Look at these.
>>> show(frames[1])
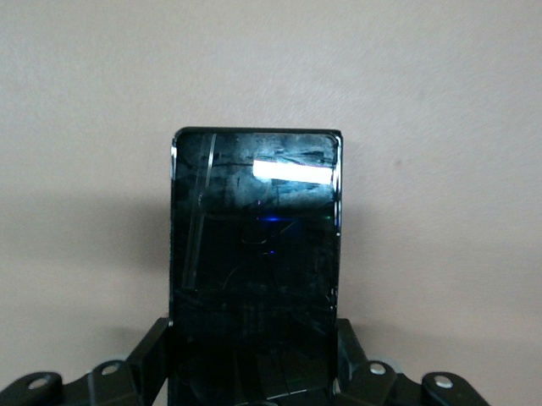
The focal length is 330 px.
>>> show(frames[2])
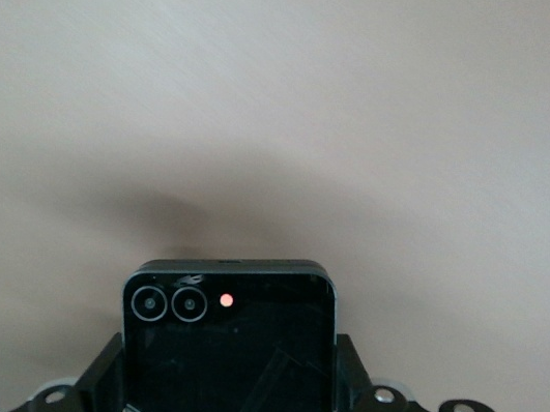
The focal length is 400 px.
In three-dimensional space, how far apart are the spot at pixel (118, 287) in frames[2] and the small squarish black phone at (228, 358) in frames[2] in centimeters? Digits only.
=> 8.5
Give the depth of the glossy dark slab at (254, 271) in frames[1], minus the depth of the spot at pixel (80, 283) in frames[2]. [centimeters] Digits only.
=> -5.7
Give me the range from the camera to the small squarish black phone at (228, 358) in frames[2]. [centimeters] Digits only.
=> 13.3
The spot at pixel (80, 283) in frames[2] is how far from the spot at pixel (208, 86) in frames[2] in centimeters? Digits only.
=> 11.2
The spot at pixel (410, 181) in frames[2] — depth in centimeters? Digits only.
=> 19.8
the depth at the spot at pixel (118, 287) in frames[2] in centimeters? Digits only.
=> 19.2
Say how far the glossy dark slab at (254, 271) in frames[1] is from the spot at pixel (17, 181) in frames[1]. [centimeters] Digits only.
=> 11.8
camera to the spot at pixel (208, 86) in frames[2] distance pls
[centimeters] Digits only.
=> 17.8
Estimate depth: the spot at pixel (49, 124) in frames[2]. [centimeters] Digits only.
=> 17.3
